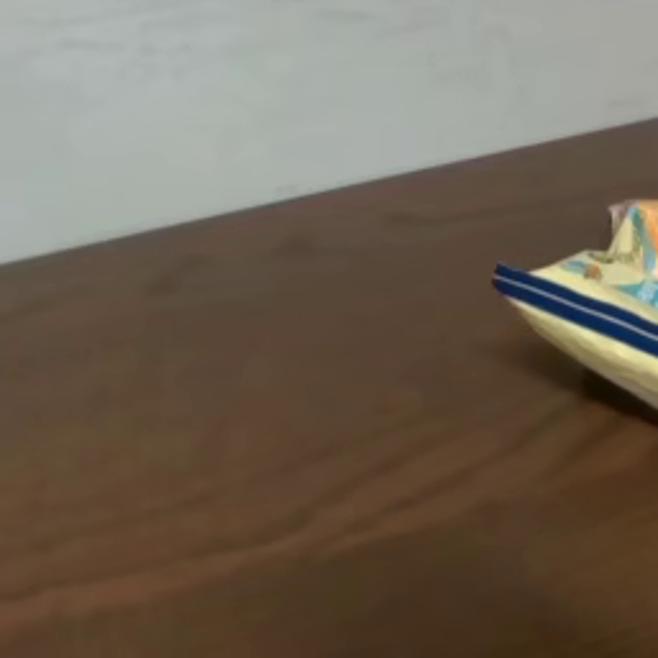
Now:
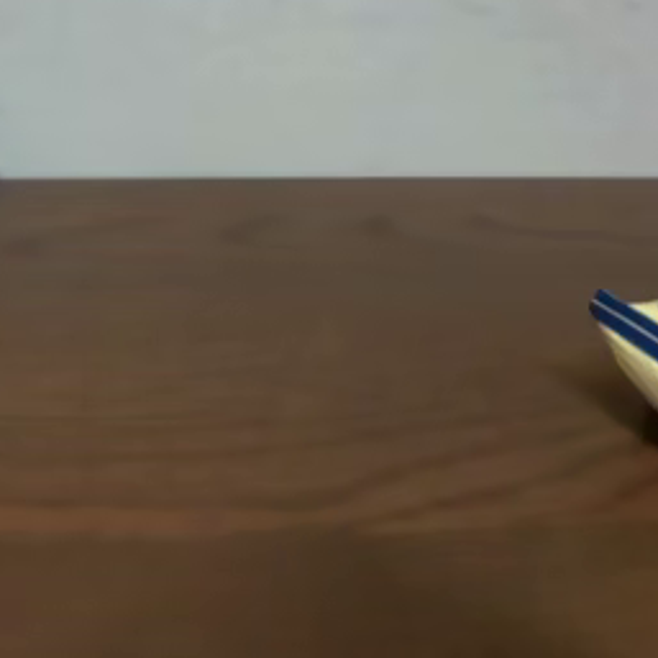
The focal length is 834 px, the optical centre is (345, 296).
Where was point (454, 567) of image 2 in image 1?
[417, 565]
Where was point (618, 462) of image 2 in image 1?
[562, 424]
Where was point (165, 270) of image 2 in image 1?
[95, 336]
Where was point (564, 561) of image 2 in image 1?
[523, 535]
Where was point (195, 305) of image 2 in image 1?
[130, 365]
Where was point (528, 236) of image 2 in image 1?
[446, 224]
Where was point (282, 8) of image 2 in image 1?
[159, 56]
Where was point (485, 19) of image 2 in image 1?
[358, 23]
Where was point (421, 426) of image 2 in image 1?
[366, 434]
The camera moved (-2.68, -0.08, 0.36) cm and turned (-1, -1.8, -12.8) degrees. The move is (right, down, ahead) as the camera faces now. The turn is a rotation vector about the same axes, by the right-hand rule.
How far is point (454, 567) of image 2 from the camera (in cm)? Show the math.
Match in image 1: (417, 565)
Lens distortion: small
With the camera's turn undone = (417, 565) rotated by (1, 1.8, 12.8) degrees = (383, 562)
Disparity in x = 383 - 454 = -71 px
Pixels from centre = 383 - 345 = 38 px
Depth = (focal length * move right - pixels from centre * move ahead) / disparity = (834 * (-2.68) - 38 * 0.36) / (-71) = (-2235.12 - 13.68) / (-71) = -2248.8 / (-71) = 31.7 cm
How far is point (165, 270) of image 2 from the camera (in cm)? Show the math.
Match in image 1: (95, 336)
Lens distortion: small
With the camera's turn undone = (95, 336) rotated by (1, 1.8, 12.8) degrees = (122, 268)
Disparity in x = 122 - 165 = -43 px
Pixels from centre = 122 - 345 = -223 px
Depth = (focal length * move right - pixels from centre * move ahead) / disparity = (834 * (-2.68) - (-223) * 0.36) / (-43) = (-2235.12 - (-80.28)) / (-43) = -2154.84 / (-43) = 50.1 cm
